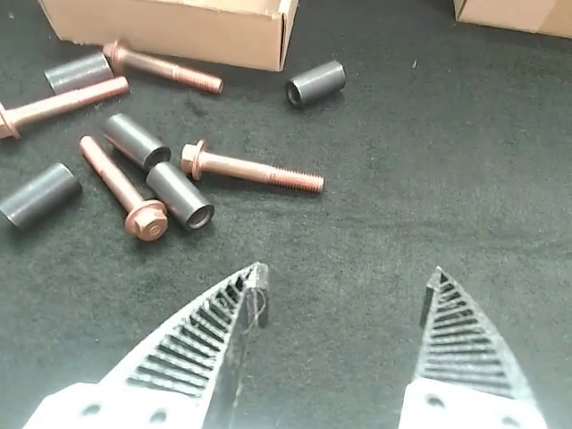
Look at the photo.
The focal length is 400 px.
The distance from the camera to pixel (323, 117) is 24.9 centimetres.
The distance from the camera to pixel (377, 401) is 16.6 centimetres.
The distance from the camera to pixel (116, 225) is 20.0 centimetres.
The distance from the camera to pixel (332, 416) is 16.2 centimetres.
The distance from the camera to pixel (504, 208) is 22.1 centimetres.
